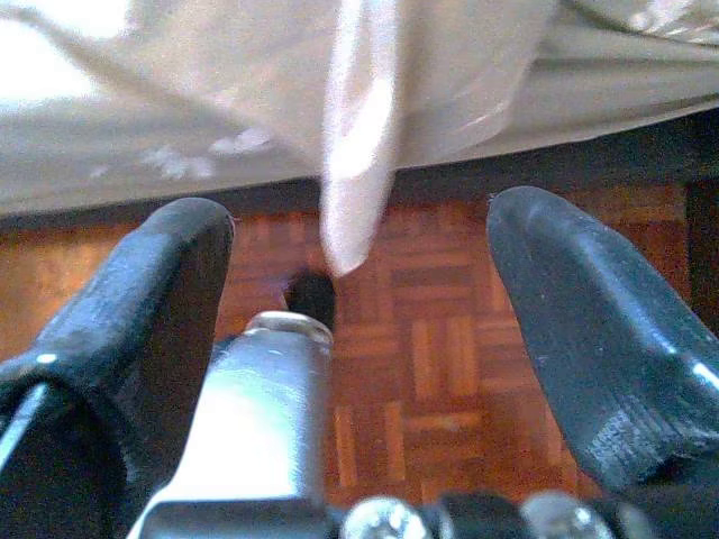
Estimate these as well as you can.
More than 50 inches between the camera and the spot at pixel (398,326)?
nope

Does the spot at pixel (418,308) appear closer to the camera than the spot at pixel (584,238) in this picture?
nope

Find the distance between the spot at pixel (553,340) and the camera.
around 3.0 inches

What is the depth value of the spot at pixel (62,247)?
around 25.3 inches

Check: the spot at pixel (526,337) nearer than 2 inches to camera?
nope

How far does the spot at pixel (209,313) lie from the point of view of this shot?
around 3.2 inches

